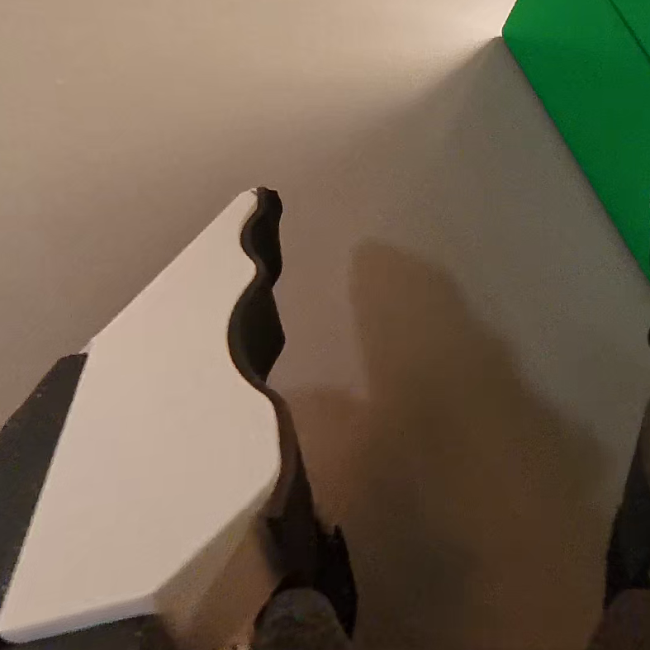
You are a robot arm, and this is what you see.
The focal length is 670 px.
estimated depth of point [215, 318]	10.0 centimeters
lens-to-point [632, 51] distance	18.1 centimeters
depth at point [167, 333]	10.0 centimeters
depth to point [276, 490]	7.6 centimeters
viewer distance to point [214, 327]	9.9 centimeters
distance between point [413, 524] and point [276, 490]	9.2 centimeters
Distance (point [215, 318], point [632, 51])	15.9 centimeters
